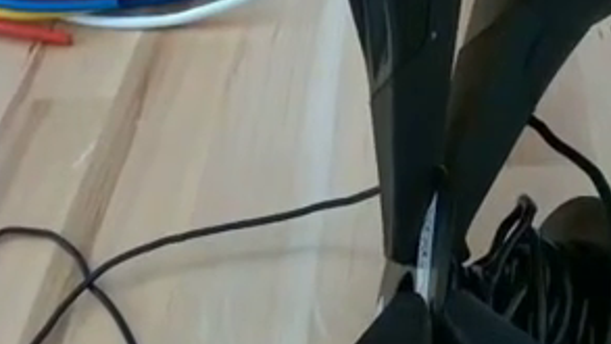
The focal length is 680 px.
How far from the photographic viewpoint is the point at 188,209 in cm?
22.7

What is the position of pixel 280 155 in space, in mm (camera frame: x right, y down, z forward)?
(-8, -5, 236)

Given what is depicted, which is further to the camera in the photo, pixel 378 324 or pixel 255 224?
pixel 255 224

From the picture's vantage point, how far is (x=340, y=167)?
22.9 centimetres

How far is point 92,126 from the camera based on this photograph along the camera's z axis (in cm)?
26.0

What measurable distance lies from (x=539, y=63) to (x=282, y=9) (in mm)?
178

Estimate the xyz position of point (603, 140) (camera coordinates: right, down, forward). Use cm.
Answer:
(10.0, -1.0, 22.0)

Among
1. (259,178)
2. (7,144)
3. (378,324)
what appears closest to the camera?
(378,324)

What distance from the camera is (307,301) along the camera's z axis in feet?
0.649

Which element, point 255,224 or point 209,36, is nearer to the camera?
point 255,224

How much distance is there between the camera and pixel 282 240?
0.213m

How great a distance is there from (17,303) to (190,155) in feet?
0.242

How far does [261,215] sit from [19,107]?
117 millimetres

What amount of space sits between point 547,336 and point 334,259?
0.302 ft

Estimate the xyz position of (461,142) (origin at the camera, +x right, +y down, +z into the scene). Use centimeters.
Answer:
(3.0, -0.5, 12.7)

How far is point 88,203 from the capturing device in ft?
0.773

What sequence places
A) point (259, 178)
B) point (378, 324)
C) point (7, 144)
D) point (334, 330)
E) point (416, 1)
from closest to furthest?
point (378, 324) → point (416, 1) → point (334, 330) → point (259, 178) → point (7, 144)

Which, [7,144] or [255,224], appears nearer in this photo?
[255,224]

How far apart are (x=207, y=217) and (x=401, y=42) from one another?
4.65 inches

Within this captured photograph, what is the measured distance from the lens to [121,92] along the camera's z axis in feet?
0.884

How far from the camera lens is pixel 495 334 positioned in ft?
0.267

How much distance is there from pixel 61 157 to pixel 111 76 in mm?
43

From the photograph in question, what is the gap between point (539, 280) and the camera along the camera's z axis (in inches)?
4.97
